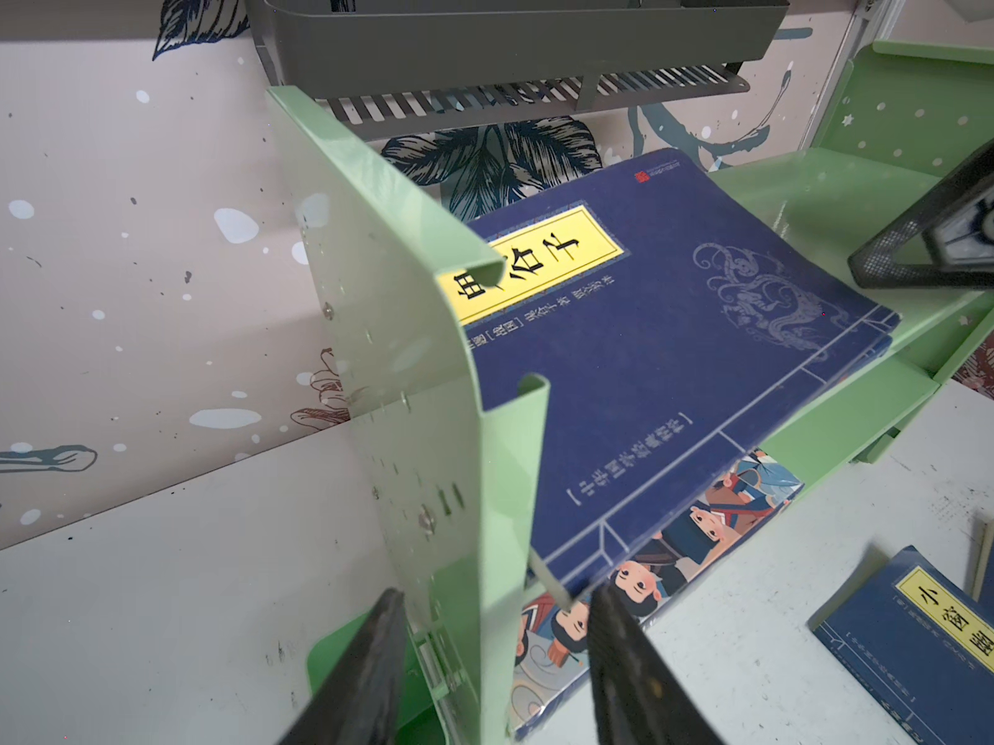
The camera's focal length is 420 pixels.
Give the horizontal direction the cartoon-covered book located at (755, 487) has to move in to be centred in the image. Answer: left
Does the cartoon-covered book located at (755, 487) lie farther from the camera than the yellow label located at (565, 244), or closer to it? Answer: farther
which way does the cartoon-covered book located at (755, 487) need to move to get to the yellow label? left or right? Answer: left
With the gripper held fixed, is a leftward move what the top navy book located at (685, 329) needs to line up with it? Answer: yes
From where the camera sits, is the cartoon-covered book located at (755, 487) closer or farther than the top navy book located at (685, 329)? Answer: farther
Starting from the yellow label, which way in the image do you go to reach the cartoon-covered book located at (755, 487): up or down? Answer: down
